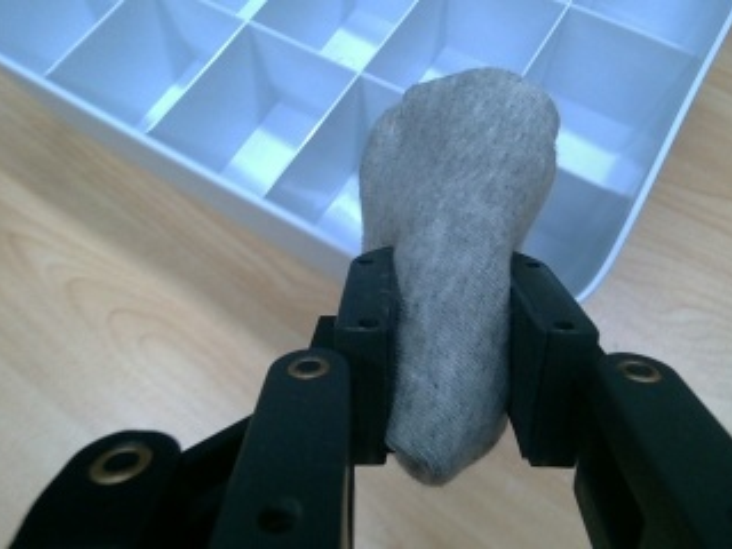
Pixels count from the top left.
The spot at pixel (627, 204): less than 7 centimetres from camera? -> nope
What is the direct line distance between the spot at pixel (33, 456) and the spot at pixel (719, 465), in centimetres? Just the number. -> 26.8
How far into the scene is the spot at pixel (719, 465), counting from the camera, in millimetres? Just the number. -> 49
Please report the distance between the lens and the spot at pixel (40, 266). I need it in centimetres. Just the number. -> 26.5
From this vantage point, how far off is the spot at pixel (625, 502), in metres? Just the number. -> 0.059
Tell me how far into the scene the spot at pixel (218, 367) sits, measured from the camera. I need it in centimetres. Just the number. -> 23.6
